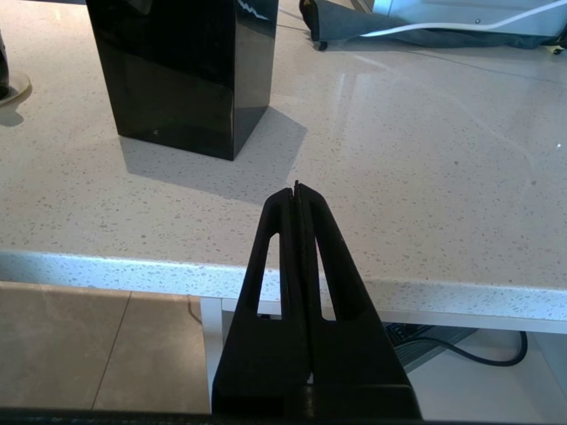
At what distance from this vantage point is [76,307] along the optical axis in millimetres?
1200

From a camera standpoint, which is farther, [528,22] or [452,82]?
[528,22]

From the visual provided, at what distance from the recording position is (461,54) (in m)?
0.666

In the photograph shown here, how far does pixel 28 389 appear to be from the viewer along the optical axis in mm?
1029

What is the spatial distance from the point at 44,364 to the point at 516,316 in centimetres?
121.9

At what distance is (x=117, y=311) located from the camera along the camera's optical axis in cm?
120.5

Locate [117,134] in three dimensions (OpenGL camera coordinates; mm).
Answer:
(-174, 81, -391)

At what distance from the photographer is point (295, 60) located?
0.573 meters

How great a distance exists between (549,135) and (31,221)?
1.880 ft

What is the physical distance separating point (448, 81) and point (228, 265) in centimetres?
46.6

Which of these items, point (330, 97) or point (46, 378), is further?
point (46, 378)

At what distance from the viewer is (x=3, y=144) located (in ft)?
1.190

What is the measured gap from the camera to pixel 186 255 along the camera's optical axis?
0.289 meters

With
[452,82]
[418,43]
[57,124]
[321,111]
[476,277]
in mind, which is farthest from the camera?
[418,43]

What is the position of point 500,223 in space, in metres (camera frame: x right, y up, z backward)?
(0.198, -0.010, -0.358)

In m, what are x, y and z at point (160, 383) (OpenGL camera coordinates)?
(-0.353, -0.489, -1.075)

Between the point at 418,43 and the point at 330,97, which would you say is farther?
the point at 418,43

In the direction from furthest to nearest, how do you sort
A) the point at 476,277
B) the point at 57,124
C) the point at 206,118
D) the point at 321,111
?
the point at 321,111 > the point at 57,124 > the point at 206,118 > the point at 476,277

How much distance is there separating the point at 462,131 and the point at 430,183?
12.5 cm

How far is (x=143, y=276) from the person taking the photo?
0.958 feet

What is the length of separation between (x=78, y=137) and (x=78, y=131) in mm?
13

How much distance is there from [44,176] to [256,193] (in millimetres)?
193

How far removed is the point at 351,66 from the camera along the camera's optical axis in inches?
22.81
